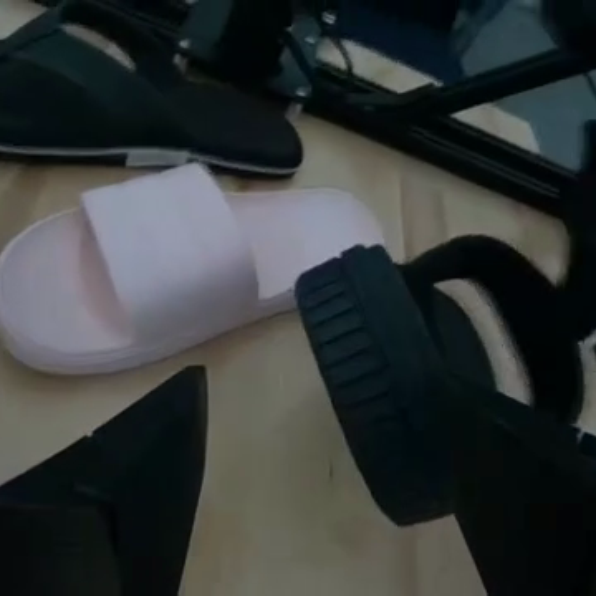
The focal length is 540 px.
- If this photo were printed mirror-reversed across a two-page spread, which page would the black slide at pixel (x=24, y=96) be on, right or left?
Options: right | left
- right
- Should a rope on the black slide be pulled leftwards to centre it in the frame?
Options: yes | no
- no
